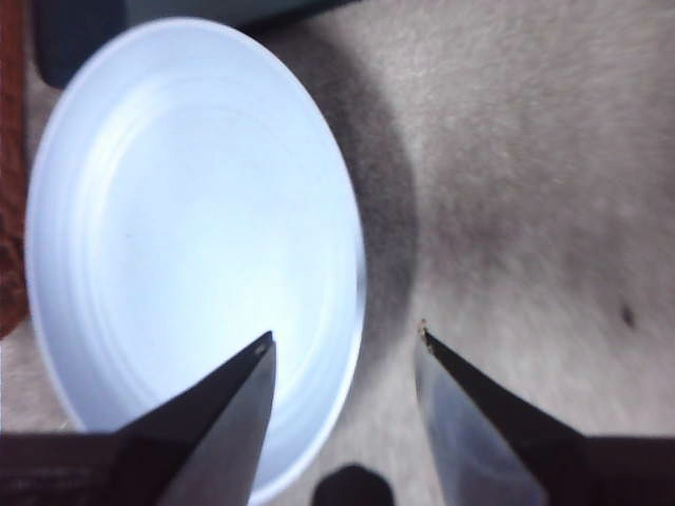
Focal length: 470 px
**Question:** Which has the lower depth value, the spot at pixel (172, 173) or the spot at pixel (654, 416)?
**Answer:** the spot at pixel (654, 416)

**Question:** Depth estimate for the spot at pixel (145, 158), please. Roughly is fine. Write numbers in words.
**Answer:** twenty-three centimetres

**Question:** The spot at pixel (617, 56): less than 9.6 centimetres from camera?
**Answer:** no

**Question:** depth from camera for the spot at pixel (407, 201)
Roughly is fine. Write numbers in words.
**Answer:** seventeen centimetres

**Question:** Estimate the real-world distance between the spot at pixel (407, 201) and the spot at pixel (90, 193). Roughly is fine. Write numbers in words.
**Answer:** sixteen centimetres

